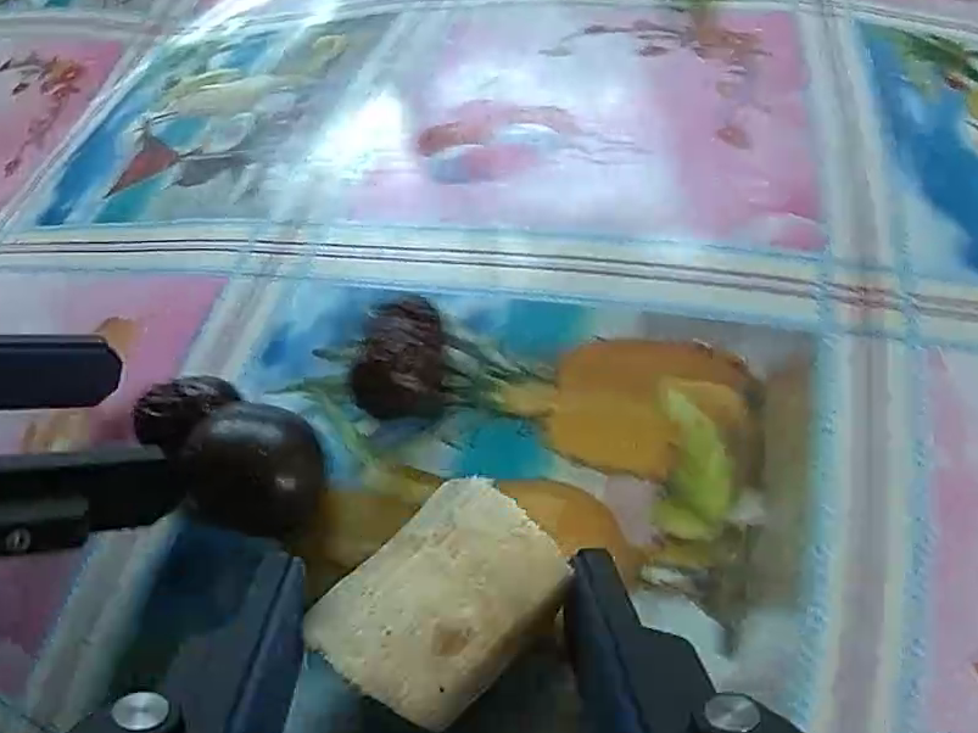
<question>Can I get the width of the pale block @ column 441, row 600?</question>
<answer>36 millimeters</answer>
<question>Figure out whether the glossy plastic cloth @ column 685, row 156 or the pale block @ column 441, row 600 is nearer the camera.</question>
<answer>The pale block</answer>
